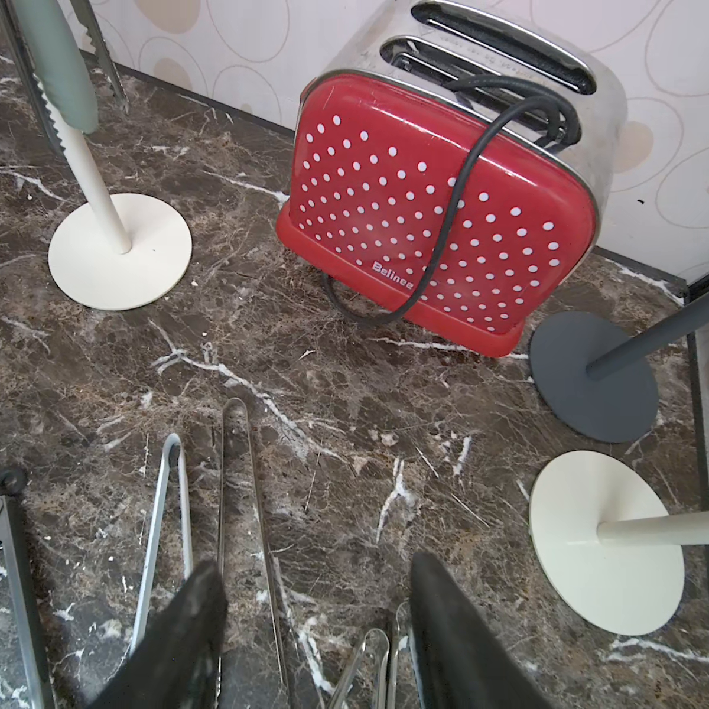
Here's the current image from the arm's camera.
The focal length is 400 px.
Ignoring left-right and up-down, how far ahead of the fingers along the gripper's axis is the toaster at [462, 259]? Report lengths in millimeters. Something like 262 millimeters.
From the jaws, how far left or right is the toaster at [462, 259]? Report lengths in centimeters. 11.7 centimeters to the right to line up with the toaster at [462, 259].
